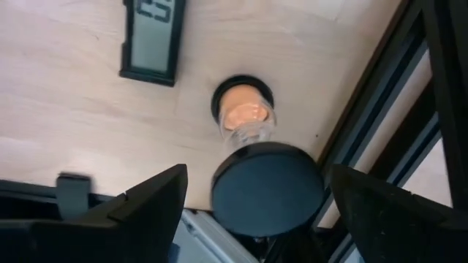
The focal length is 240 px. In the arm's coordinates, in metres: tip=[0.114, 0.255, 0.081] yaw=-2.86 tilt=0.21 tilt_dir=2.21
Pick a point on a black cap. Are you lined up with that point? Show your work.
Black cap: pixel (267, 193)
Going straight down, the gripper lands at: (258, 172)
Error right in the image ≈ 0.002 m
Error up in the image ≈ -0.003 m
Image right, in the arm's axes = (cos(yaw), sin(yaw)) = (cos(-2.86), sin(-2.86)) = (-0.961, -0.278)
Image up, in the arm's axes = (-sin(yaw), cos(yaw)) = (0.278, -0.961)
Move = error right × image right + error up × image up = 0.002 × (-0.961, -0.278) + (-0.003) × (0.278, -0.961) = (-0.003, 0.002) m
Target = tip + move = (0.114, 0.255) + (-0.003, 0.002) = (0.111, 0.257) m
Distance to move = √((-0.003)² + 0.002²) = 0.004 m
Lined up (within 0.02 m)? 0.004 < 0.02, so yes
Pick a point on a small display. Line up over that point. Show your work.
Small display: pixel (155, 15)
Going straight down, the gripper lands at: (258, 172)
Error right in the image ≈ -0.054 m
Error up in the image ≈ 0.058 m
Image right, in the arm's axes = (cos(yaw), sin(yaw)) = (cos(-2.86), sin(-2.86)) = (-0.961, -0.278)
Image up, in the arm's axes = (-sin(yaw), cos(yaw)) = (0.278, -0.961)
Move = error right × image right + error up × image up = -0.054 × (-0.961, -0.278) + 0.058 × (0.278, -0.961) = (0.068, -0.041) m
Target = tip + move = (0.114, 0.255) + (0.068, -0.041) = (0.182, 0.214) m
Distance to move = √(0.068² + (-0.041)²) = 0.079 m
Lined up before the move (within 0.02 m)? 0.079 ≥ 0.02, so no
